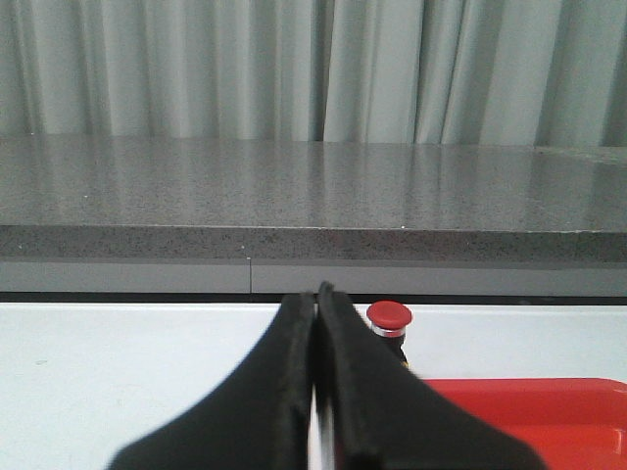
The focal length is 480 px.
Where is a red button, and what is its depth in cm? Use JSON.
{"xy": [388, 313], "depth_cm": 40.7}
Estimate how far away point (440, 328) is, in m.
0.532
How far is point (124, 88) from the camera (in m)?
1.037
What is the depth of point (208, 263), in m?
0.558
